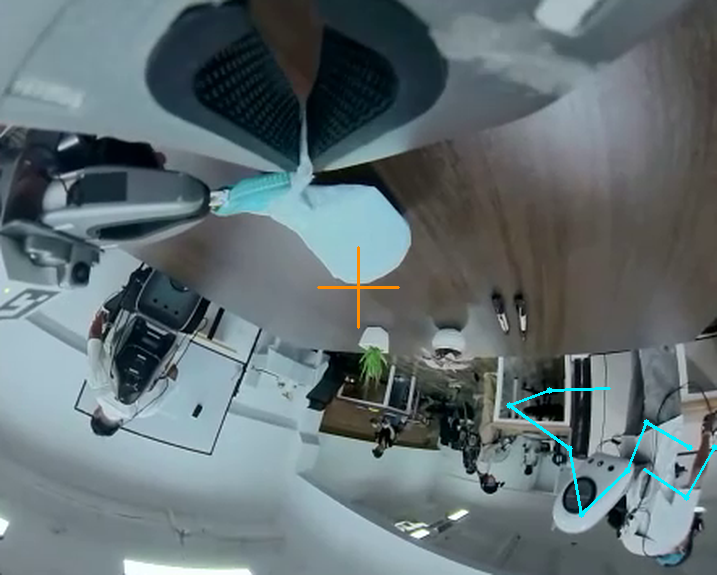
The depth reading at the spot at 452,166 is 0.20 meters.
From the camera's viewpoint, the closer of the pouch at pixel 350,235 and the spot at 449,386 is the pouch at pixel 350,235.
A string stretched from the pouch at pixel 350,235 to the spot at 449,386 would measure 4.83 meters.
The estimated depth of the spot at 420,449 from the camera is 5.16 meters.
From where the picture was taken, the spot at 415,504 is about 4.75 meters away.
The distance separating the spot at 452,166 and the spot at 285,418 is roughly 3.84 meters.
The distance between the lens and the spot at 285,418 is 3.24 meters.
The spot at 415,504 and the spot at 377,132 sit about 7.15 meters from each other.
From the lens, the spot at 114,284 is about 1.96 meters away.
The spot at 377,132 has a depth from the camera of 0.07 meters.
